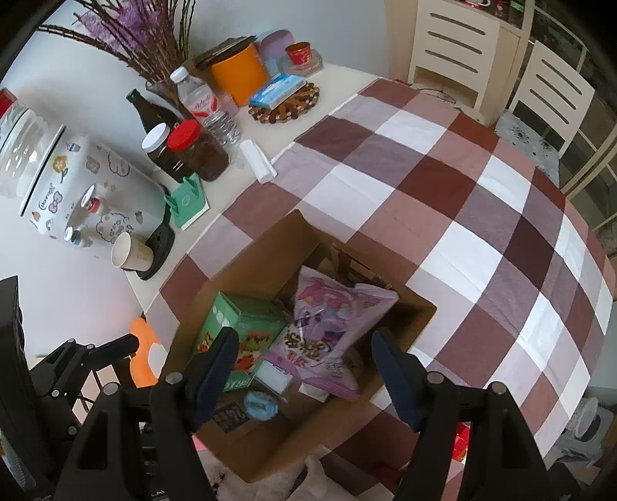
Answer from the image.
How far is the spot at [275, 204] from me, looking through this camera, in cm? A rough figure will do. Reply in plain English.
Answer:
Looks like 33 cm.
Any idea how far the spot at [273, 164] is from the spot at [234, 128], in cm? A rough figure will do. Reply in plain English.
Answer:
Just about 14 cm.
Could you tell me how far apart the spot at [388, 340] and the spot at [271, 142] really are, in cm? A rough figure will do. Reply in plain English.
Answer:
Roughly 38 cm.
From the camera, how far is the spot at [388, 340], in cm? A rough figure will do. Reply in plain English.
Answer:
About 9 cm from the camera.
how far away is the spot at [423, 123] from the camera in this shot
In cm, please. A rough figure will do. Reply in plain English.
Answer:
30 cm or so.
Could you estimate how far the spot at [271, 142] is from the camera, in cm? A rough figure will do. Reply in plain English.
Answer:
37 cm, roughly.
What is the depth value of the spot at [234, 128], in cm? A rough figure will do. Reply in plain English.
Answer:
About 38 cm from the camera.
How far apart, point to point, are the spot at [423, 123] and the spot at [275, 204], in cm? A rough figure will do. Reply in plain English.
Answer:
The distance is about 28 cm.
